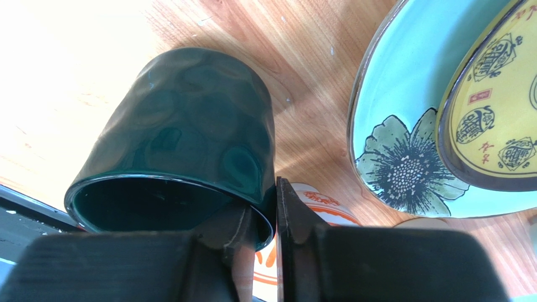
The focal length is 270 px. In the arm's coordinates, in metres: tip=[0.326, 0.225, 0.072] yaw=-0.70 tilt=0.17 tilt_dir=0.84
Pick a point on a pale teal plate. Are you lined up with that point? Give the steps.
Pale teal plate: pixel (404, 125)
Where the gripper would land: (264, 123)
Error right in the image ≈ 0.080 m
Error up in the image ≈ 0.019 m
Image right, in the arm's axes = (cos(yaw), sin(yaw)) = (cos(-0.70), sin(-0.70)) = (0.765, -0.644)
Image up, in the arm's axes = (-sin(yaw), cos(yaw)) = (0.644, 0.765)
Move = error right × image right + error up × image up = 0.080 × (0.765, -0.644) + 0.019 × (0.644, 0.765) = (0.073, -0.037) m
New position = tip + move = (0.326, 0.225) + (0.073, -0.037) = (0.399, 0.188) m
Length of the move = √(0.073² + (-0.037)²) = 0.082 m
Lined up (within 0.02 m)? 0.082 ≥ 0.02, so no
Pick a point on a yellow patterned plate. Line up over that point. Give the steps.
Yellow patterned plate: pixel (498, 113)
Where the gripper would land: (264, 123)
Error right in the image ≈ 0.128 m
Error up in the image ≈ 0.029 m
Image right, in the arm's axes = (cos(yaw), sin(yaw)) = (cos(-0.70), sin(-0.70)) = (0.765, -0.644)
Image up, in the arm's axes = (-sin(yaw), cos(yaw)) = (0.644, 0.765)
Move = error right × image right + error up × image up = 0.128 × (0.765, -0.644) + 0.029 × (0.644, 0.765) = (0.117, -0.060) m
New position = tip + move = (0.326, 0.225) + (0.117, -0.060) = (0.443, 0.165) m
Length of the move = √(0.117² + (-0.060)²) = 0.131 m
Lined up before the move (within 0.02 m)? 0.131 ≥ 0.02, so no
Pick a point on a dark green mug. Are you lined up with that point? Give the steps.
Dark green mug: pixel (183, 139)
Where the gripper would land: (264, 123)
Error right in the image ≈ -0.029 m
Error up in the image ≈ 0.049 m (measured in the arm's xy plane; from this camera angle, the point appears below the landing spot)
Image right, in the arm's axes = (cos(yaw), sin(yaw)) = (cos(-0.70), sin(-0.70)) = (0.765, -0.644)
Image up, in the arm's axes = (-sin(yaw), cos(yaw)) = (0.644, 0.765)
Move = error right × image right + error up × image up = -0.029 × (0.765, -0.644) + 0.049 × (0.644, 0.765) = (0.009, 0.056) m
New position = tip + move = (0.326, 0.225) + (0.009, 0.056) = (0.335, 0.281) m
Length of the move = √(0.009² + 0.056²) = 0.057 m
Lined up (within 0.02 m)? 0.057 ≥ 0.02, so no
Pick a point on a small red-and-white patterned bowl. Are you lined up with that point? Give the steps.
Small red-and-white patterned bowl: pixel (327, 211)
Where the gripper would land: (264, 123)
Error right in the image ≈ 0.044 m
Error up in the image ≈ -0.043 m
Image right, in the arm's axes = (cos(yaw), sin(yaw)) = (cos(-0.70), sin(-0.70)) = (0.765, -0.644)
Image up, in the arm's axes = (-sin(yaw), cos(yaw)) = (0.644, 0.765)
Move = error right × image right + error up × image up = 0.044 × (0.765, -0.644) + (-0.043) × (0.644, 0.765) = (0.006, -0.061) m
New position = tip + move = (0.326, 0.225) + (0.006, -0.061) = (0.332, 0.164) m
Length of the move = √(0.006² + (-0.061)²) = 0.061 m
Lined up (within 0.02 m)? 0.061 ≥ 0.02, so no
